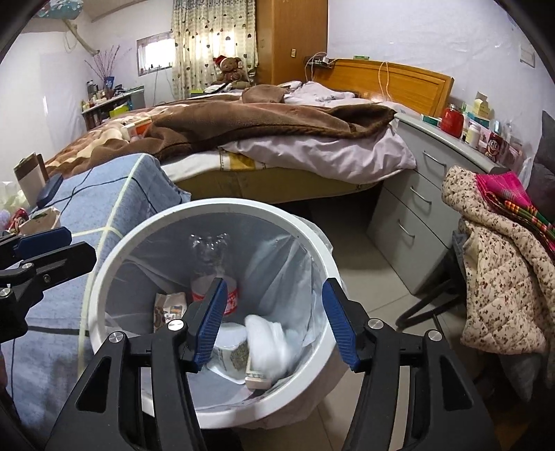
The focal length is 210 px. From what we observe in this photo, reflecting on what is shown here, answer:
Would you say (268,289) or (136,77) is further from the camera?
(136,77)

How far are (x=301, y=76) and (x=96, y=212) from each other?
199.4cm

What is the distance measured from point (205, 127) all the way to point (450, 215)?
2.635 feet

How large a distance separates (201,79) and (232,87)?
451mm

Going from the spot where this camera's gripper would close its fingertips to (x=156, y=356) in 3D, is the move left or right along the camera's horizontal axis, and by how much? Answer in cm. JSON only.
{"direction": "left", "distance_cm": 4.0}

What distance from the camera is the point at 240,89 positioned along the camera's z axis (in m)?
1.994

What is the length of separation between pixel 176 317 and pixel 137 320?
0.050m

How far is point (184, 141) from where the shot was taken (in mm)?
623

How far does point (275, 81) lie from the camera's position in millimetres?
1590

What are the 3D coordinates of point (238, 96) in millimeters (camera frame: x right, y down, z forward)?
(-246, -978, 1317)

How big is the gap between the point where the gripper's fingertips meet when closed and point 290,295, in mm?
116

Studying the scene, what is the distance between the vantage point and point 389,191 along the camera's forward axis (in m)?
0.711

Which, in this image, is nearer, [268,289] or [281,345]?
[281,345]

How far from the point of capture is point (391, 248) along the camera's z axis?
2.511ft

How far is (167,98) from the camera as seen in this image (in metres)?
1.981

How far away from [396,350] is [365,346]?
13 mm

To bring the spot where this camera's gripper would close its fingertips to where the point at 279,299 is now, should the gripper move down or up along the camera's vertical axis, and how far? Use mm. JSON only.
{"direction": "down", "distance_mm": 47}

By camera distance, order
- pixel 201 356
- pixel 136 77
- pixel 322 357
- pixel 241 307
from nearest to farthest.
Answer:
1. pixel 201 356
2. pixel 322 357
3. pixel 241 307
4. pixel 136 77

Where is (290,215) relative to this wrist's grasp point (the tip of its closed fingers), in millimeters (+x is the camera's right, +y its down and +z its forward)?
(18, -53, 98)

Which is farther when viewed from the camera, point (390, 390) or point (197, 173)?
point (197, 173)

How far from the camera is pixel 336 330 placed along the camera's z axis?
8.8 centimetres

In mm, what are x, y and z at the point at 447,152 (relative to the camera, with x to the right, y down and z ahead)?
(492, -221, 418)

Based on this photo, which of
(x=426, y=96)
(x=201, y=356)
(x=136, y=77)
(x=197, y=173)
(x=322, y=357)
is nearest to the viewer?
(x=201, y=356)

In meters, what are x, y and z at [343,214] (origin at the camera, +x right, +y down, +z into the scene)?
(0.359, -0.085, 1.027)

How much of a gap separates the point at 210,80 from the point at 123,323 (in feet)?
8.736

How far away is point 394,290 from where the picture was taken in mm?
699

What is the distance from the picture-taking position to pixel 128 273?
0.646 feet
